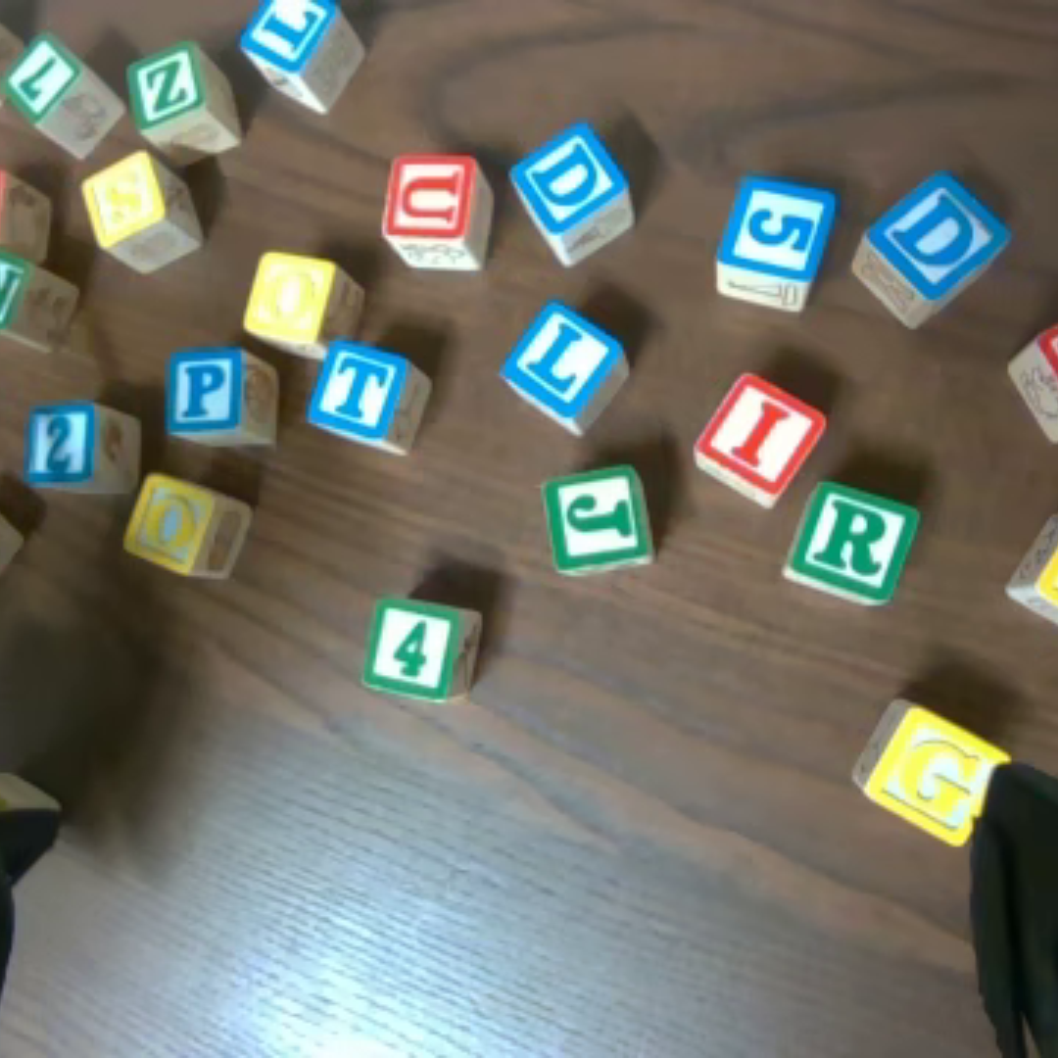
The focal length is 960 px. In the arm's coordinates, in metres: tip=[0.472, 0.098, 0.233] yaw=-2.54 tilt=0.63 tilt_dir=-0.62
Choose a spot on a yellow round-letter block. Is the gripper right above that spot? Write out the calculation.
Yellow round-letter block: at (298, 301)
Where the gripper would land: (634, 735)
Error right in the image: about -0.112 m
Error up in the image: about 0.151 m
Image right, in the arm's axes = (cos(yaw), sin(yaw)) = (cos(-2.54), sin(-2.54)) = (-0.824, -0.566)
Image up, in the arm's axes = (-sin(yaw), cos(yaw)) = (0.566, -0.824)
Move = error right * image right + error up * image up = -0.112 * (-0.824, -0.566) + 0.151 * (0.566, -0.824) = (0.178, -0.061) m
Target = tip + move = (0.472, 0.098) + (0.178, -0.061) = (0.650, 0.037) m
Length of the move = sqrt(0.178^2 + (-0.061)^2) = 0.188 m
Lined up (within 0.02 m)? 0.188 >= 0.02, so no
